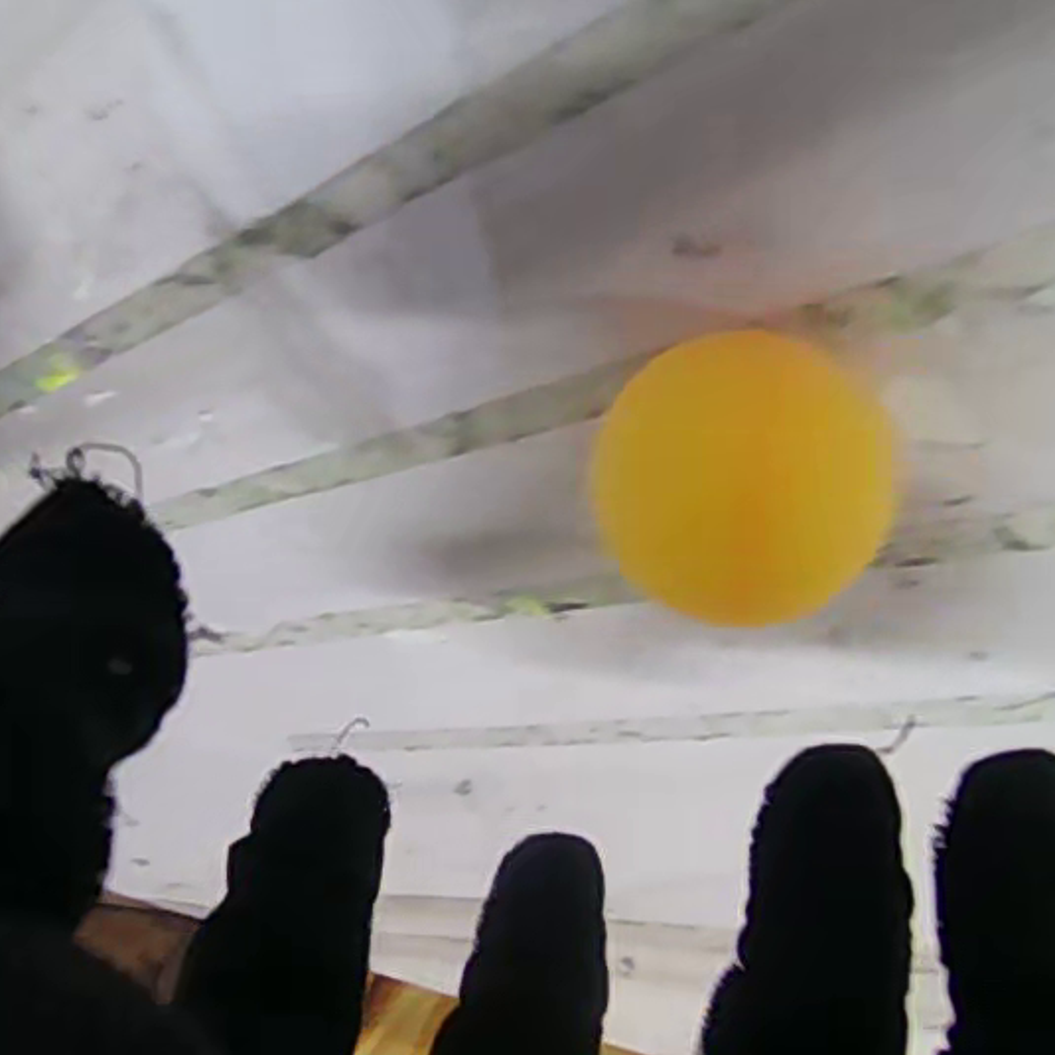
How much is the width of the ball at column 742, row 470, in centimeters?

roughly 3.9 cm

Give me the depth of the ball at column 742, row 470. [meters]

roughly 0.136 m

